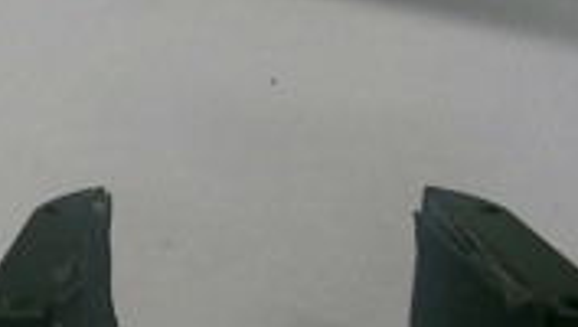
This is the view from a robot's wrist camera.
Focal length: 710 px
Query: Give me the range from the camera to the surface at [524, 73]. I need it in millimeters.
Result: I'd estimate 172 mm.
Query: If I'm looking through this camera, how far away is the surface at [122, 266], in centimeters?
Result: The camera is 14.1 cm from the surface at [122, 266].
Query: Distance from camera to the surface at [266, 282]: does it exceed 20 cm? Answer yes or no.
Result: no
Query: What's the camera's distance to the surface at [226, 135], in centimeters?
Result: The depth is 16.3 cm.
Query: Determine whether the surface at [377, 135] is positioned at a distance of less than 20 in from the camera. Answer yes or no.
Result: yes
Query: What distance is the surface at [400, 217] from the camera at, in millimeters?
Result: Approximately 147 mm.
